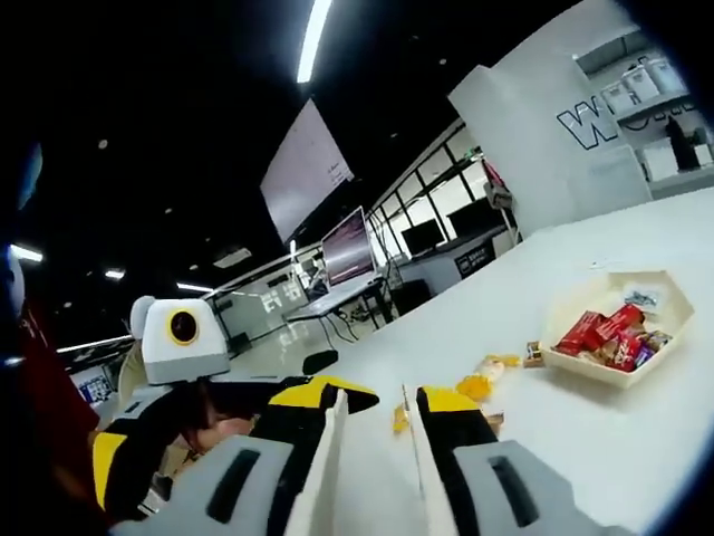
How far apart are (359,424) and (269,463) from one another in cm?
25.9

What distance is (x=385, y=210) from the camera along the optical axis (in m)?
5.529

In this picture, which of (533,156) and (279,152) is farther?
(533,156)

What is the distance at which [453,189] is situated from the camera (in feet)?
12.369

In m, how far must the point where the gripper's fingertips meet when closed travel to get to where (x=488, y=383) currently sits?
0.152

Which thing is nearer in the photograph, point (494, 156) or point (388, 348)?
point (388, 348)

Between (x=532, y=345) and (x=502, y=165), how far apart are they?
269.9 centimetres

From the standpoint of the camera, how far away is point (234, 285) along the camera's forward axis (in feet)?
15.879

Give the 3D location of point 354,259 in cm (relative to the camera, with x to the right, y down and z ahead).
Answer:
(-6.0, -7.4, 84.6)

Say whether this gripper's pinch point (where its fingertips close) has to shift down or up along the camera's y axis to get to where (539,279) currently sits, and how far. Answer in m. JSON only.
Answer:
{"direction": "up", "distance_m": 0.057}

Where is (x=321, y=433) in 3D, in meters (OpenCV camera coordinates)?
(-0.016, 0.050, 0.065)

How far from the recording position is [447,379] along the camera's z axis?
285mm

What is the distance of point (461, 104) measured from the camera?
85.54 inches

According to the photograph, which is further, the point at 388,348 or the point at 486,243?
the point at 486,243

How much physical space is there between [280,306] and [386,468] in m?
5.363

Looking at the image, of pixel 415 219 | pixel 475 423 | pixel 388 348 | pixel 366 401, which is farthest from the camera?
pixel 415 219

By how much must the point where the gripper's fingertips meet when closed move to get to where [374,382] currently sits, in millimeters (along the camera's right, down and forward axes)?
(-6, 116, 242)

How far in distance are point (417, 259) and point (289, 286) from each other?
3.400 m

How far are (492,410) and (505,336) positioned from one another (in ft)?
0.508

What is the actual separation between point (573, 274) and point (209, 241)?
4769 millimetres

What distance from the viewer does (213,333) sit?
15.5 centimetres

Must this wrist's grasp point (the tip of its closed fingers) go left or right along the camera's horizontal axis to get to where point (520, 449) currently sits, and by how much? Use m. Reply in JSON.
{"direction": "right", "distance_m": 0.034}

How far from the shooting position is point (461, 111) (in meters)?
2.237

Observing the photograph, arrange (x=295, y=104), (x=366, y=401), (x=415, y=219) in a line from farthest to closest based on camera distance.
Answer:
(x=415, y=219) → (x=295, y=104) → (x=366, y=401)

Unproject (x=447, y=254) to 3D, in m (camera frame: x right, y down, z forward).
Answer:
(0.762, -0.260, 2.244)

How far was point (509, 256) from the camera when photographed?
800 mm

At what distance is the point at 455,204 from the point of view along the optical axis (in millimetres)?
3881
